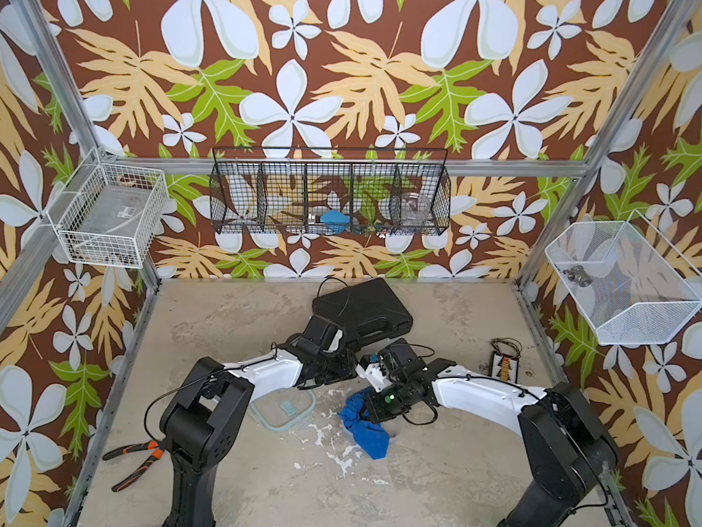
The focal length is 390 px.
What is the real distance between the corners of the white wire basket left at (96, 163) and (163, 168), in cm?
15.0
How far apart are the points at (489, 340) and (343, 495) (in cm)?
58.6
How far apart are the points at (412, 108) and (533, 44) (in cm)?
24.7
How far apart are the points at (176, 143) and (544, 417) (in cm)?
93.1
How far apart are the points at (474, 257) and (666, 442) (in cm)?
65.4
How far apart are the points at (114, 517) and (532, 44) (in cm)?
127.5
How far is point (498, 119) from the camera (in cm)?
87.5
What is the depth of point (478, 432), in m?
0.925
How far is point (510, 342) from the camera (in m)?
1.062
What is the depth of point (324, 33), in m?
0.744
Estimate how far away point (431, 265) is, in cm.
122.0
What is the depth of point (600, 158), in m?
0.916
